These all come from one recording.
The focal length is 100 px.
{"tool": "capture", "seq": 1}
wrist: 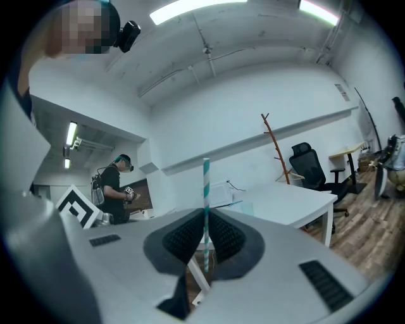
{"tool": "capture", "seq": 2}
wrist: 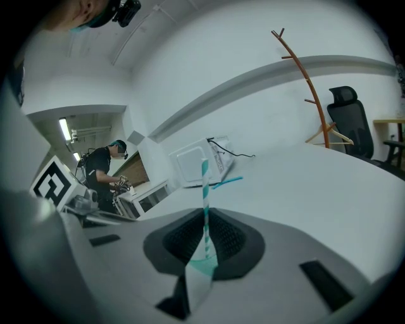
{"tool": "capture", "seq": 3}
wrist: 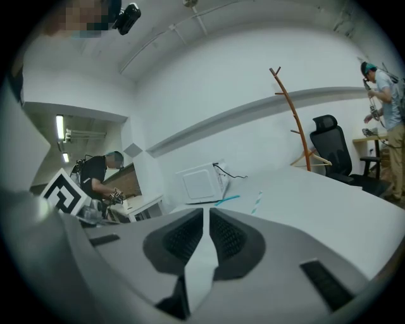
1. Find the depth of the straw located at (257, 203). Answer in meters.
Approximately 0.42 m.
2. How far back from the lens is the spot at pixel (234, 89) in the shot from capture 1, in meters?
Approximately 1.46 m.
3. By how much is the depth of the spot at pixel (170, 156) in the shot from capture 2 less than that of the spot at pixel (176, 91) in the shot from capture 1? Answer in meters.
1.26 m.
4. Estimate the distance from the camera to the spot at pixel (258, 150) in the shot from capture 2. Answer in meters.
Approximately 0.86 m.
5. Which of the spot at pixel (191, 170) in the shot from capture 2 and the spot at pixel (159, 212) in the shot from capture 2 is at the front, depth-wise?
The spot at pixel (159, 212) in the shot from capture 2.
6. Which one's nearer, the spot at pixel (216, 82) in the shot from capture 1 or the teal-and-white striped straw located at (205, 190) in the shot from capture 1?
The teal-and-white striped straw located at (205, 190) in the shot from capture 1.
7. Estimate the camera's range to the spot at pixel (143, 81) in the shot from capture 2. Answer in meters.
Approximately 1.11 m.
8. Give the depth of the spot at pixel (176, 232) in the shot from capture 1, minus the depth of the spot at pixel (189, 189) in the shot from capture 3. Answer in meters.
-0.56 m.
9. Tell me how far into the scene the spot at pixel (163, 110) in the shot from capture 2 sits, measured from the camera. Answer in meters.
Approximately 1.08 m.
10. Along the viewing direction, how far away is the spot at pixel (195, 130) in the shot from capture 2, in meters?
Approximately 1.12 m.
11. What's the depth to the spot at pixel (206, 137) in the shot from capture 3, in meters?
Approximately 1.16 m.
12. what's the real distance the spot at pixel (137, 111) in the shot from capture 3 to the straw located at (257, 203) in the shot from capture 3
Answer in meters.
Approximately 2.05 m.
